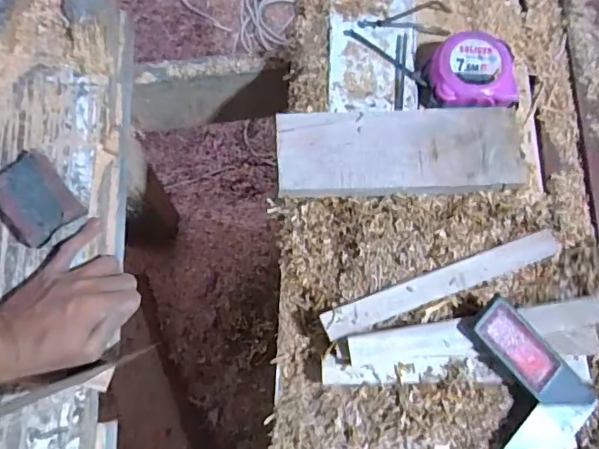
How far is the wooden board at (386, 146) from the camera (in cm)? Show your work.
Edge pixels: (276, 156), (520, 148)
Physical span ≈ 22.8 cm
Span in the image = sqrt((520 - 276)^2 + (156 - 148)^2) = 244 px
Focal length ≈ 510 px
Distance = focal length * physical span / span in the image = 510 * 22.8 / 244 = 47.7 cm
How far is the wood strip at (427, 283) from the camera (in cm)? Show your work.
Edge pixels: (324, 330), (556, 240)
Physical span ≈ 21.8 cm
Span in the image = sqrt((556 - 324)^2 + (330 - 240)^2) = 249 px
Distance = focal length * physical span / span in the image = 510 * 21.8 / 249 = 44.7 cm
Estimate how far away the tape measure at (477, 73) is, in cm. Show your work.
Edge pixels: (425, 72), (514, 72)
Physical span ≈ 8.8 cm
Span in the image = 514 - 425 = 89 px
Distance = focal length * physical span / span in the image = 510 * 8.8 / 89 = 50.4 cm
